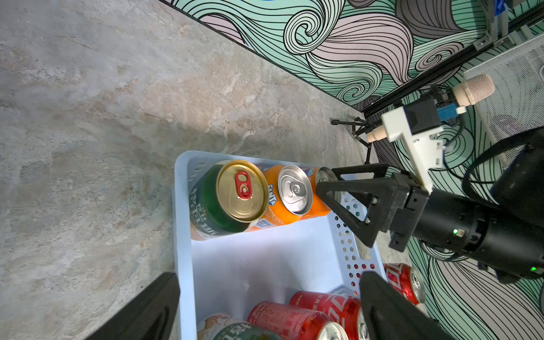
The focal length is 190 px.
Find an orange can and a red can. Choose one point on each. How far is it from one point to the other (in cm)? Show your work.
Orange can: pixel (289, 186), depth ~ 21.0 cm
Red can: pixel (297, 323), depth ~ 19.0 cm
Gap in the image plane ~ 12.8 cm
Depth gap = 21.0 - 19.0 = 2.0 cm
Total distance = sqrt(gap in the image plane**2 + depth gap**2) = sqrt(12.8**2 + 2.0**2) = 13.0 cm
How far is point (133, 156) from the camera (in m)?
0.23
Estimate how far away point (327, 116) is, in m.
0.58
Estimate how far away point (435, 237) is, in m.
0.20
